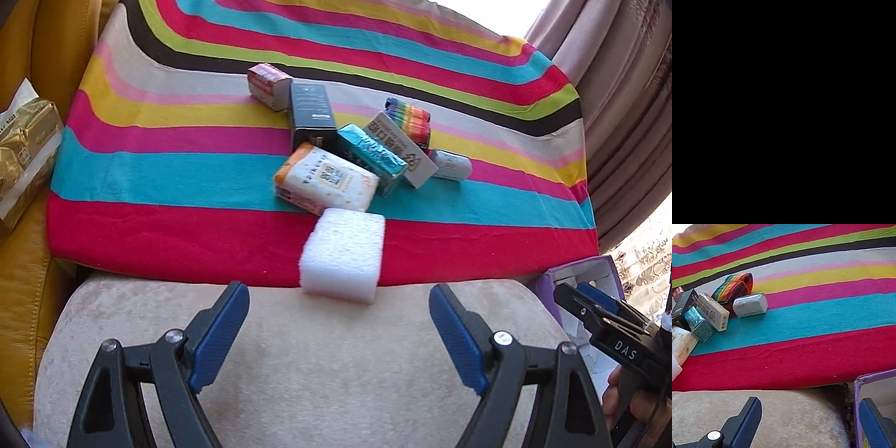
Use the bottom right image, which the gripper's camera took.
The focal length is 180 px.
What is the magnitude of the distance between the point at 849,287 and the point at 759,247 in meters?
0.329

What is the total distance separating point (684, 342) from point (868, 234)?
45.8 cm

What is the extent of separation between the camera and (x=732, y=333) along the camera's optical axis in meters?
0.261

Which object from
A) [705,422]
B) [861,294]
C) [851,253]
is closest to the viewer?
[705,422]

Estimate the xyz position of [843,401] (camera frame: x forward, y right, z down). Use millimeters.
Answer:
(188, 67, 74)

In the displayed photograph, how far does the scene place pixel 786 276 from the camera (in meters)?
0.324

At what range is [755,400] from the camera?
10.8 cm

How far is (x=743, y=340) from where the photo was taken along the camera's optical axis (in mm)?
245

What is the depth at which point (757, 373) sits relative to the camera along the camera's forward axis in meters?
0.203

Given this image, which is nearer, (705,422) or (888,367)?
(705,422)

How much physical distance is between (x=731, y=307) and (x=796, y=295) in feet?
0.346

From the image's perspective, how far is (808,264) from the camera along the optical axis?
33.7 centimetres

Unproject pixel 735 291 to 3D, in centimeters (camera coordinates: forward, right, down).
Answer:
(27.9, -8.0, -7.2)

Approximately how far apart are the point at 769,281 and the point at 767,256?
133 mm

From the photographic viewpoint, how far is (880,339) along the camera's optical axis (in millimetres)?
185

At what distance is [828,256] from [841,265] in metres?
0.052

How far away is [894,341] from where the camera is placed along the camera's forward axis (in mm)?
177

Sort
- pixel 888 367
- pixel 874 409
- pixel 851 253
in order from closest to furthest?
pixel 874 409, pixel 888 367, pixel 851 253

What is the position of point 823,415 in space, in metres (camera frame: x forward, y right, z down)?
(0.154, 0.035, 0.074)

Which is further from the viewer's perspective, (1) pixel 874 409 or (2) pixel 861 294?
(2) pixel 861 294

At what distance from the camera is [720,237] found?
1.764ft

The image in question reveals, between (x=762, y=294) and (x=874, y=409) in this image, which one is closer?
(x=874, y=409)

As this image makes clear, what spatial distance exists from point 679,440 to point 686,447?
70mm
